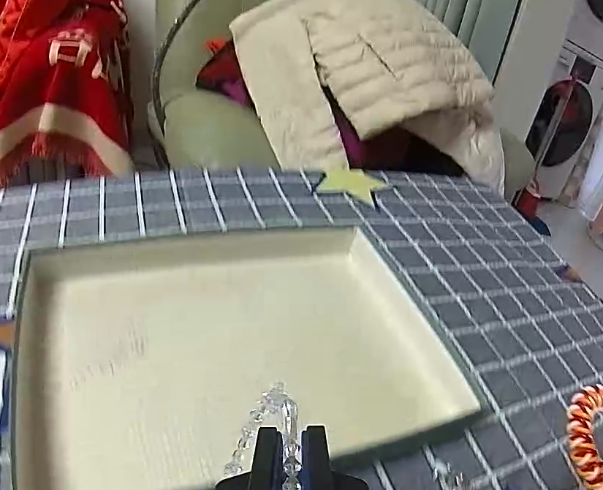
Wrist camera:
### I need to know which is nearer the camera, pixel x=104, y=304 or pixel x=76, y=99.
pixel x=104, y=304

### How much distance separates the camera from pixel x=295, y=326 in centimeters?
37.4 cm

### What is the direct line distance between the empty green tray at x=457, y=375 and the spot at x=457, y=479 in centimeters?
8.0 cm

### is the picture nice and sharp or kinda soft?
it's kinda soft, with a bit of blur across the scene.

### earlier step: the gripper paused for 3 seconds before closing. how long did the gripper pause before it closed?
it paused for 3 seconds.

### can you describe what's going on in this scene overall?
a gripper is holding a clear beaded strand over a shallow cream-coloured tray on a grey and white checked tablecloth. behind the table there's a green chair with a puffy cream jacket draped on it, and a red patterned cloth hangs off to the left. a washing machine is partly visible in the far right background.

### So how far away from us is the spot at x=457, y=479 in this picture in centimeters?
28.3 cm

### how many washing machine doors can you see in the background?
just one

